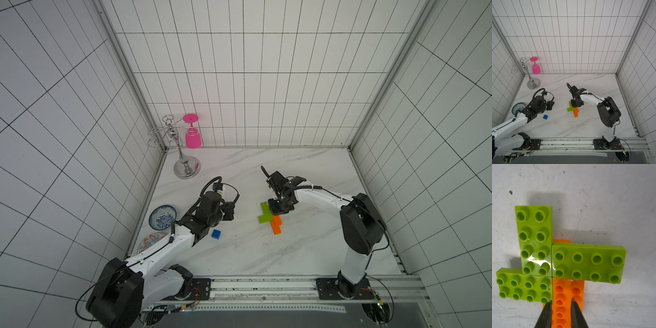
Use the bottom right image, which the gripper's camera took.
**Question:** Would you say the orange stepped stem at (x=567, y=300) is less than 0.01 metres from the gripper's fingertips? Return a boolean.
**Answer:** false

